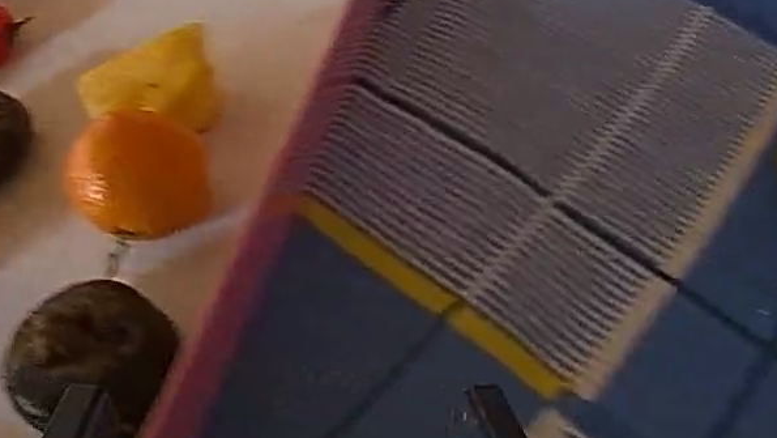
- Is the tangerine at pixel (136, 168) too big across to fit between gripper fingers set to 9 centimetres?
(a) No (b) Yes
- (a) No
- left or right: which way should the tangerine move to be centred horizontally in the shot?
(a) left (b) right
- (b) right
